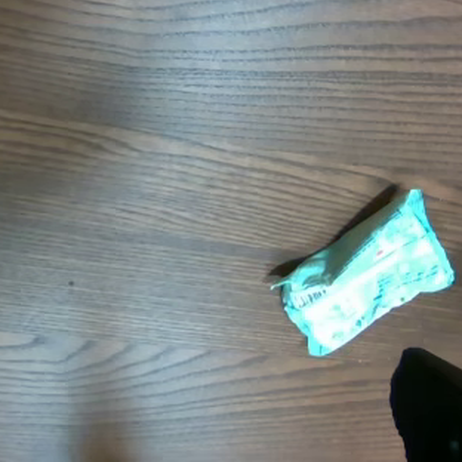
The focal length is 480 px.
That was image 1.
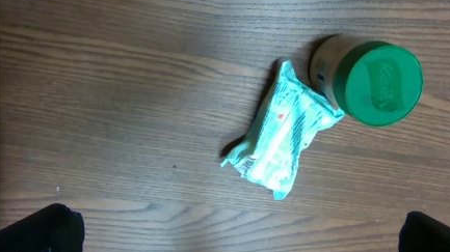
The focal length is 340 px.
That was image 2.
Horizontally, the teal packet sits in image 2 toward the right.
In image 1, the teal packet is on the right.
